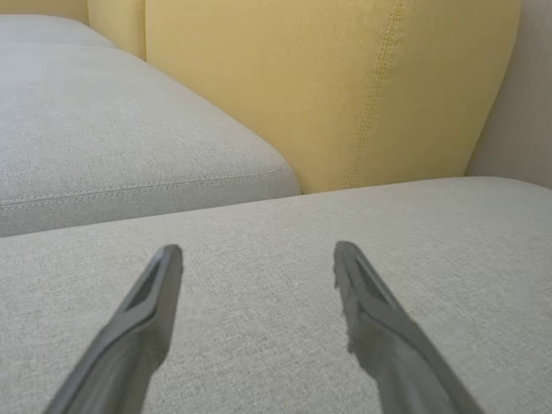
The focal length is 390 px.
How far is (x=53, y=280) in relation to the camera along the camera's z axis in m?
0.230

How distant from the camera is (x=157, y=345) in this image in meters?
0.081

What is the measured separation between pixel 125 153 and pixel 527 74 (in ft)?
2.114

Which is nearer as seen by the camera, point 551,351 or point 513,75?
point 551,351

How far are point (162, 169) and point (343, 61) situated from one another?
0.965ft

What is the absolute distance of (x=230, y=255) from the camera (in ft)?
0.904

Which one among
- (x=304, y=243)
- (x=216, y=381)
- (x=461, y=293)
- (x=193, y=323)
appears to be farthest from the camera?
(x=304, y=243)

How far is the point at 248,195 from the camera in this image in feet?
1.759

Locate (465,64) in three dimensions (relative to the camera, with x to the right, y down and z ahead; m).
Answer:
(0.275, -0.207, 0.576)

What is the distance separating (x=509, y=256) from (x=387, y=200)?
0.130 metres

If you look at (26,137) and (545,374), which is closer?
(545,374)

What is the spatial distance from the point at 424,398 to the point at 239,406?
0.125 m

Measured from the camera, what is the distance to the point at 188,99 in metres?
0.785

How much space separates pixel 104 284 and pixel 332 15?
0.499 m

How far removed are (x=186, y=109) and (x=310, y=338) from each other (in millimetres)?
557

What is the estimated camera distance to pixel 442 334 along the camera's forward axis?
0.224m

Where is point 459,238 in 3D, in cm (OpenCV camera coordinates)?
(16.1, 2.8, 34.5)

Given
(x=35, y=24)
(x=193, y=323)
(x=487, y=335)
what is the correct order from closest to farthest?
(x=193, y=323)
(x=487, y=335)
(x=35, y=24)

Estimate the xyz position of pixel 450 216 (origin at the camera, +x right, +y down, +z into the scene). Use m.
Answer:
(0.173, 0.009, 0.390)

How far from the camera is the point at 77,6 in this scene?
7.414 ft

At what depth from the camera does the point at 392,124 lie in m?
0.568

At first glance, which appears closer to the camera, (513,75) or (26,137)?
(26,137)

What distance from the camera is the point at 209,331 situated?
0.203m
